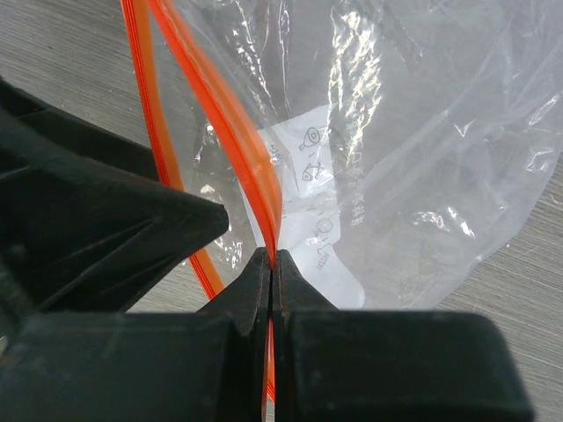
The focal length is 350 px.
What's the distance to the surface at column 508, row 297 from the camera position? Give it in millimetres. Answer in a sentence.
The distance between the lens and the surface at column 508, row 297 is 306 mm.
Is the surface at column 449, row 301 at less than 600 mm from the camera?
yes
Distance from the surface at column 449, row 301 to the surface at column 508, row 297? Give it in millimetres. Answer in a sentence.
Measured point to point, the surface at column 508, row 297 and the surface at column 449, row 301 are 56 mm apart.
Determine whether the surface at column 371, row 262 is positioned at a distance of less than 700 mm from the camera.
yes
